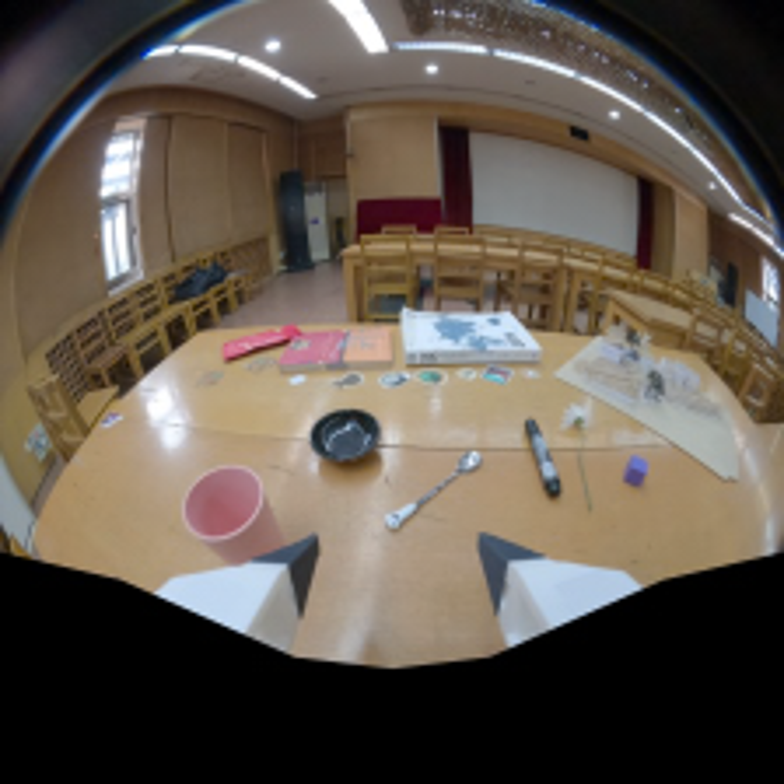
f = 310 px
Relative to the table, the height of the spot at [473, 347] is 33 millimetres.
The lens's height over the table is 291 millimetres.
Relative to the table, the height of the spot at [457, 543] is 0 millimetres.
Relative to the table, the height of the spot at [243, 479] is 93 millimetres.
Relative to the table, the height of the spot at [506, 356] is 17 millimetres.
